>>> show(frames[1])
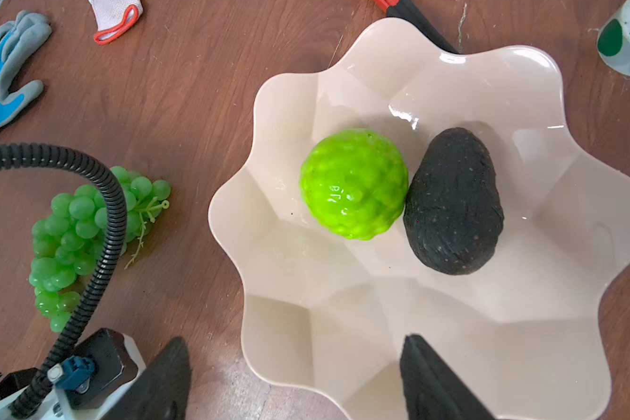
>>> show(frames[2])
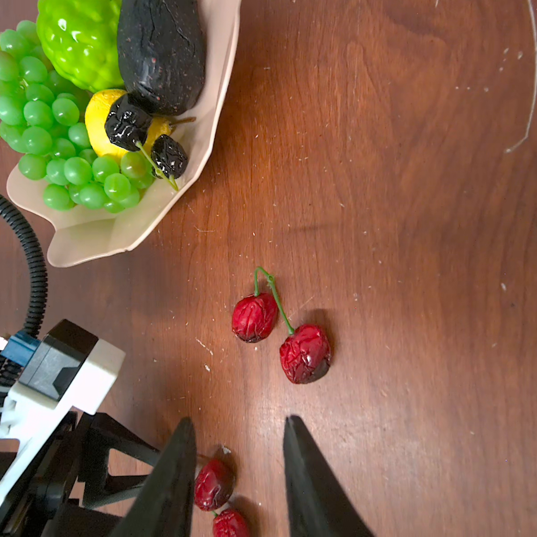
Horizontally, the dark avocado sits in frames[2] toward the left.
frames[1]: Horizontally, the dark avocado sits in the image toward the right.
